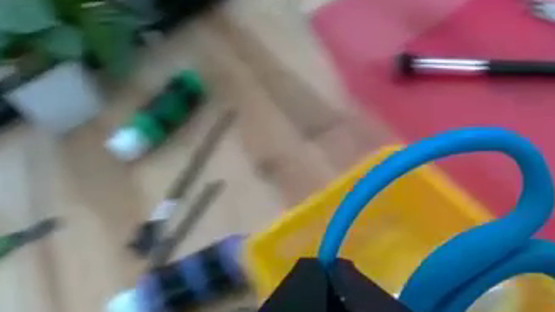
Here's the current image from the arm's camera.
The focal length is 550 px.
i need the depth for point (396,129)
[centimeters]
In camera coordinates, point (396,129) has a depth of 41.5 centimeters.

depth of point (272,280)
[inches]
Along the camera's viewing axis, point (272,280) is 11.9 inches out.

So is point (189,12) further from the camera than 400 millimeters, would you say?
Yes

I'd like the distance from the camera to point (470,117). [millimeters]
Point (470,117) lies at roughly 397 millimeters from the camera.

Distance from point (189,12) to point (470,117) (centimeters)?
The actual distance between point (470,117) and point (189,12) is close to 36.8 centimeters.

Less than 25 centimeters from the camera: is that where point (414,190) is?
No

